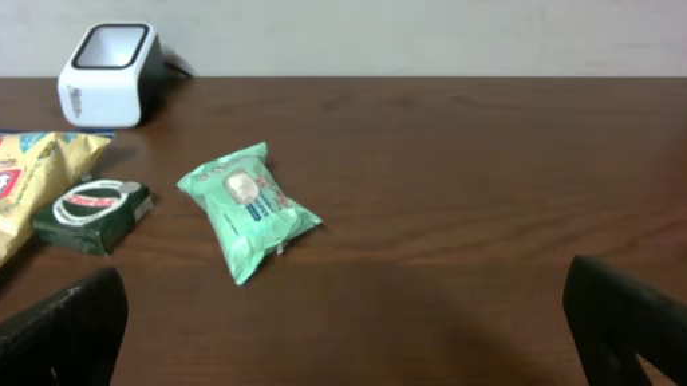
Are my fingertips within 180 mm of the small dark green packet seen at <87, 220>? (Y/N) N
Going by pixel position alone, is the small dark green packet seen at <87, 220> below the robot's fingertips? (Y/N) N.
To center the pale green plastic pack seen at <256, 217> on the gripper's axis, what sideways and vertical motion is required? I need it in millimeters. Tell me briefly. It's 59 mm left and 111 mm down.
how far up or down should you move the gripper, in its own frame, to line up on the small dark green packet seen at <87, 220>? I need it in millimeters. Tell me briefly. You'd move 117 mm down.
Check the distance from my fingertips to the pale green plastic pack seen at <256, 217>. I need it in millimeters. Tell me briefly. Approximately 231 mm.
